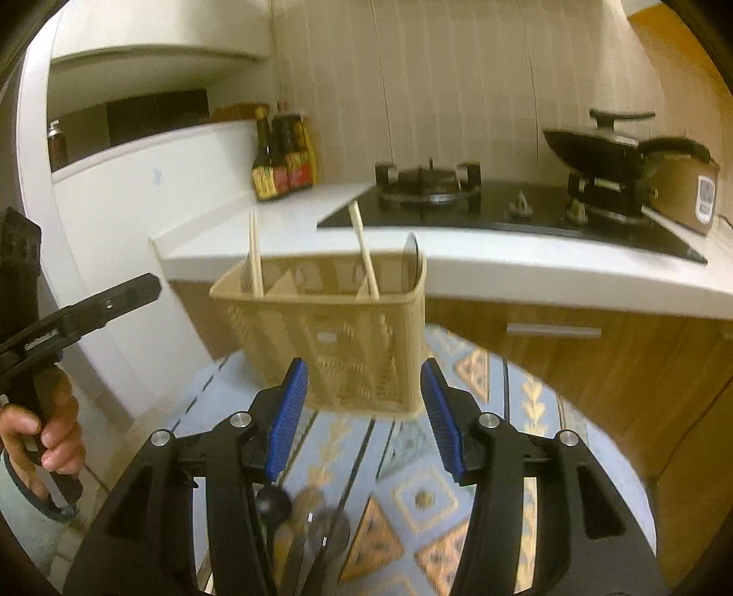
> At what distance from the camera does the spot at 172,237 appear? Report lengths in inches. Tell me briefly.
The distance from the camera to the spot at 172,237 is 19.0 in.
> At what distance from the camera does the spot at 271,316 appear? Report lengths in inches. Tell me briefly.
The distance from the camera to the spot at 271,316 is 8.5 in.
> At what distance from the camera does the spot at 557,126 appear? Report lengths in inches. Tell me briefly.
The distance from the camera to the spot at 557,126 is 22.2 in.
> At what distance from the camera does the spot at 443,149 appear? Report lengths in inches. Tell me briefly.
The distance from the camera to the spot at 443,149 is 28.8 in.
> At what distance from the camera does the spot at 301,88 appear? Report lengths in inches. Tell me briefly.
The distance from the camera to the spot at 301,88 is 28.5 in.
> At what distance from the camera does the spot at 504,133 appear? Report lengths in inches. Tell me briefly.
The distance from the camera to the spot at 504,133 is 25.2 in.
